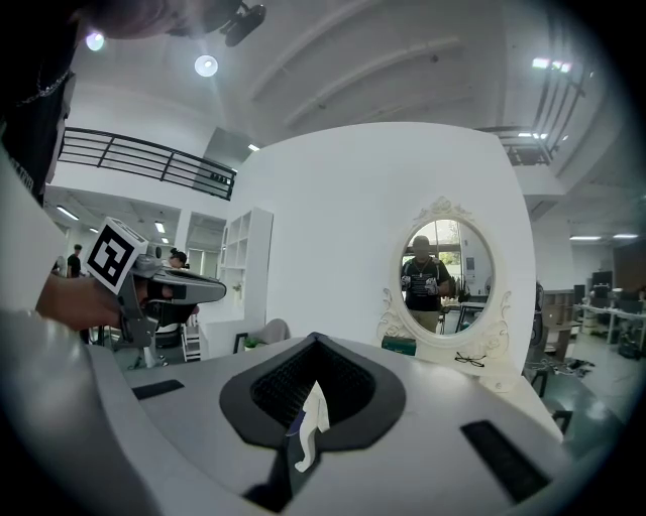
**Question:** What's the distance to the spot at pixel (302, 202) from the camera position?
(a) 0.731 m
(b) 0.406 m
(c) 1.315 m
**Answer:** (c) 1.315 m

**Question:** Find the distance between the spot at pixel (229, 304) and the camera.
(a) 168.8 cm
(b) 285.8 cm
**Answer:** (a) 168.8 cm

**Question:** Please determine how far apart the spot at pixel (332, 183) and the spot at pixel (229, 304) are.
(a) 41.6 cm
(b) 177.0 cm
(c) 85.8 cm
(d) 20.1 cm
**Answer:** (b) 177.0 cm

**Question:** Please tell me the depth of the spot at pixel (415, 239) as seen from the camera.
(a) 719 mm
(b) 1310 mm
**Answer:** (a) 719 mm

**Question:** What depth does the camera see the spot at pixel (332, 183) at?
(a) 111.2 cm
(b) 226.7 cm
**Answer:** (a) 111.2 cm

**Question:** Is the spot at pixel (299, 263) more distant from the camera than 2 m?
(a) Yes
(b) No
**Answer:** (b) No

